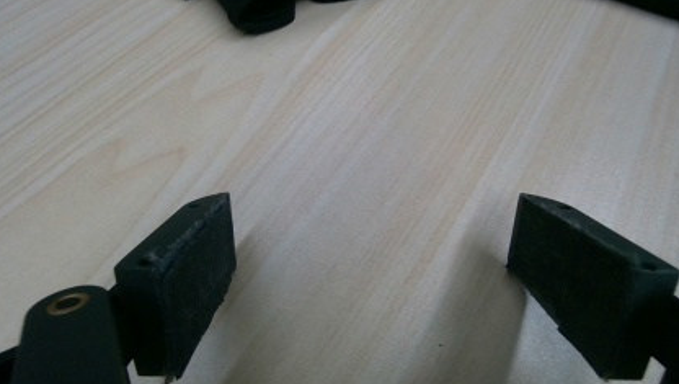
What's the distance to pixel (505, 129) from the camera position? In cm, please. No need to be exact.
about 13 cm
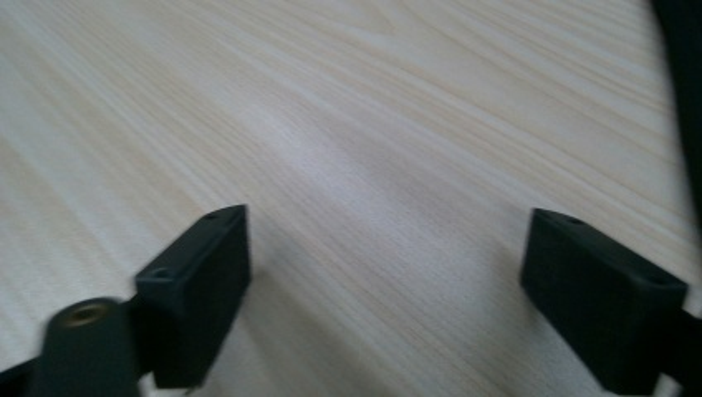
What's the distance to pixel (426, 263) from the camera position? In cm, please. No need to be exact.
about 11 cm
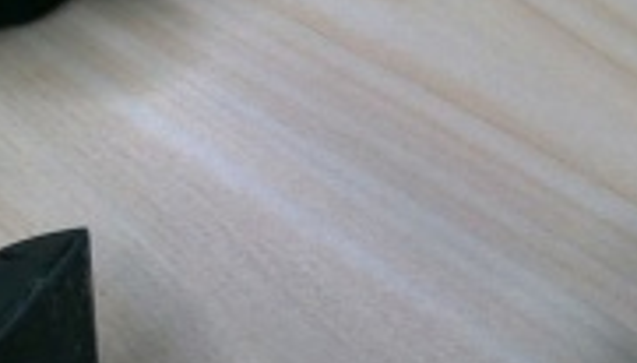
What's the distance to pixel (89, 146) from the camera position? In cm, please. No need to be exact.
about 12 cm
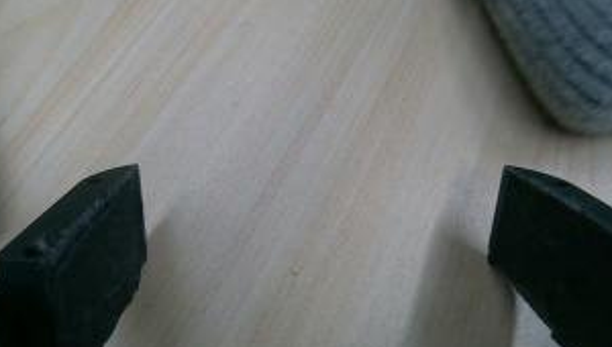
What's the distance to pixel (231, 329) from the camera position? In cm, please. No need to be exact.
about 10 cm
